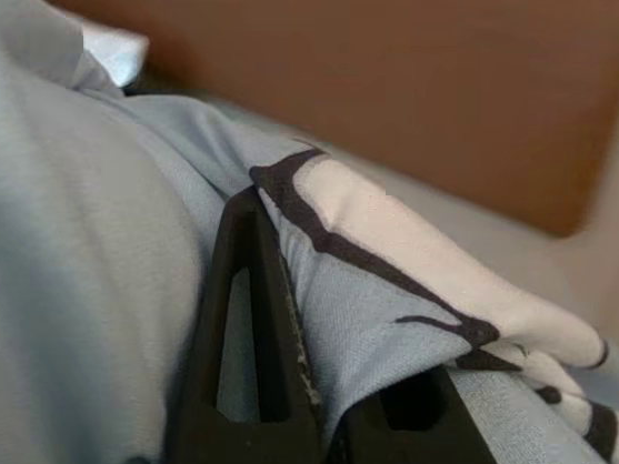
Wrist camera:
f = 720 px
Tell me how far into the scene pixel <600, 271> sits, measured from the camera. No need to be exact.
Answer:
87 cm
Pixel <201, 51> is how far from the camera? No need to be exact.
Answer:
117 cm
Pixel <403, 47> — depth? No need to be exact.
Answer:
92 cm
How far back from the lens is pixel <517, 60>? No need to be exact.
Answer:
83 cm
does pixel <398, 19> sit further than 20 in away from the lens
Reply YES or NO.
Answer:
YES
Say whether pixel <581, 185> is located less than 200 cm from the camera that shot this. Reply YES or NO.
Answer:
YES
